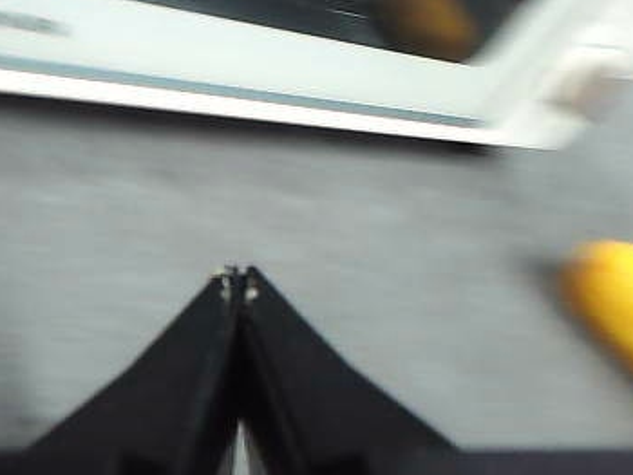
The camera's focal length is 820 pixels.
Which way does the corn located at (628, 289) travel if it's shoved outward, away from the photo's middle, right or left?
right

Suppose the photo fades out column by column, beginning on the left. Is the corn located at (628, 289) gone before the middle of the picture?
no

